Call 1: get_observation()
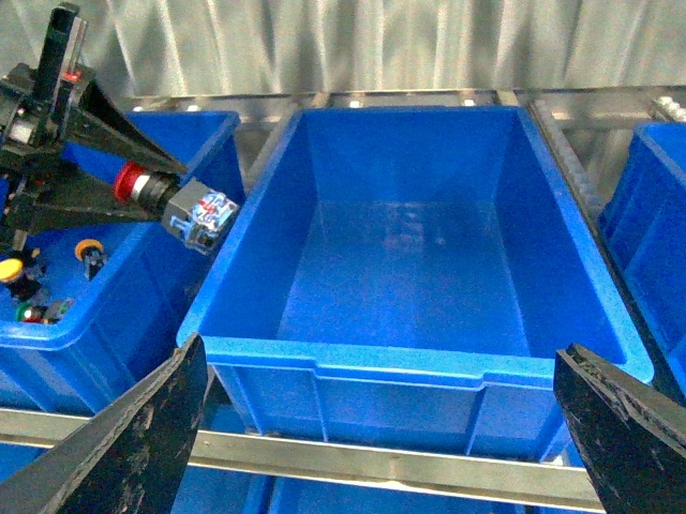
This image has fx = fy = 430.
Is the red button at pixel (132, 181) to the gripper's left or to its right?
That's left.
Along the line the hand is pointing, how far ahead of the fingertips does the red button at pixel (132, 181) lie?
Around 19.1 centimetres forward.
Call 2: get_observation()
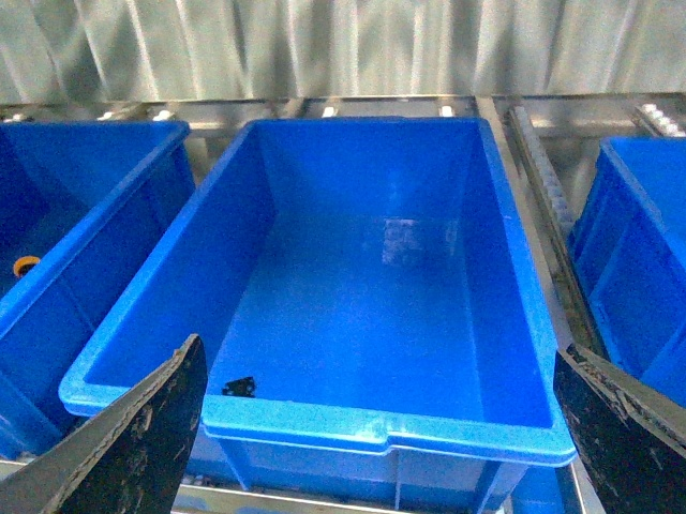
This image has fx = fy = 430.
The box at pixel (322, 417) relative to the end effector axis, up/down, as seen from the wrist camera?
Around 15.0 centimetres down, I think.
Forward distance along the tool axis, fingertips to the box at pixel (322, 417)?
The box at pixel (322, 417): 10.8 centimetres.
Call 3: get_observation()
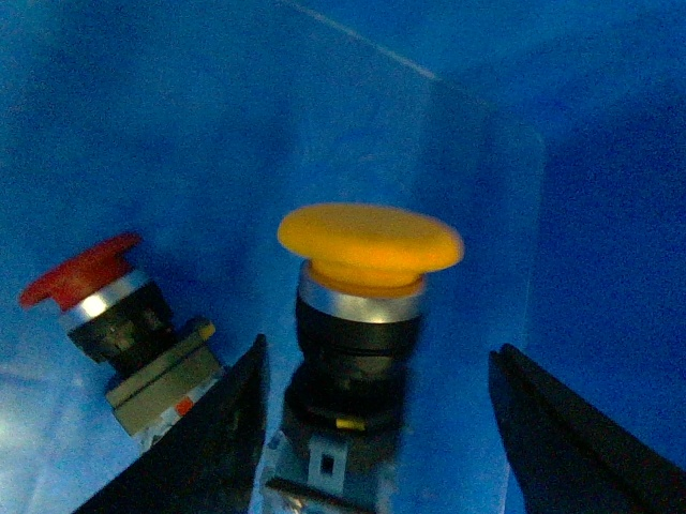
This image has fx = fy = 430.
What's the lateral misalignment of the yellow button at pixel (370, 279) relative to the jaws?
Should be 0.2 centimetres left.
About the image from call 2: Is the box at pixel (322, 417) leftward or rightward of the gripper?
For the box at pixel (322, 417), it's left.
